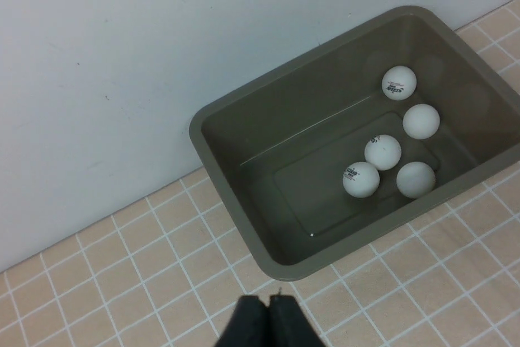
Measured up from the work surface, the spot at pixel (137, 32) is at 22 cm.
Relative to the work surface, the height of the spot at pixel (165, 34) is 20 cm.
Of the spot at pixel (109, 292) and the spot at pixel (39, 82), the spot at pixel (39, 82) is higher.
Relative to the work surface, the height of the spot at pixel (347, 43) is 9 cm.
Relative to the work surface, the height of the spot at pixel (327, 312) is 0 cm.
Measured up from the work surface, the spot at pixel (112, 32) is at 23 cm.
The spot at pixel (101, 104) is 16 cm above the work surface.
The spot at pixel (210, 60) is 15 cm above the work surface.
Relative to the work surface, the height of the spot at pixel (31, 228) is 4 cm.
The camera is 52 cm above the work surface.
